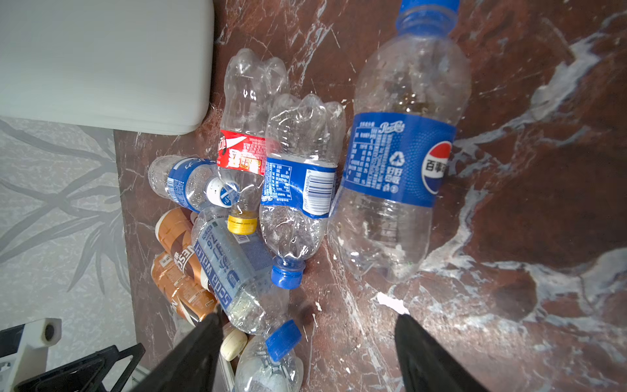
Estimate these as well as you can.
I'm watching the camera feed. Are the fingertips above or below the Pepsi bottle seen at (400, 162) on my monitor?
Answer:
In the photo, the fingertips are below the Pepsi bottle seen at (400, 162).
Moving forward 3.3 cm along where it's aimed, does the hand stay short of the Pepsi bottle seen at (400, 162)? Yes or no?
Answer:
yes
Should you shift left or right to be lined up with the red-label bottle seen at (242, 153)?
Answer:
Left, judging by the image.
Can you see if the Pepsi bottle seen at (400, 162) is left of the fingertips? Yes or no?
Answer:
no
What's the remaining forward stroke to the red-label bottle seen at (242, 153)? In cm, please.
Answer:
Approximately 13.2 cm.
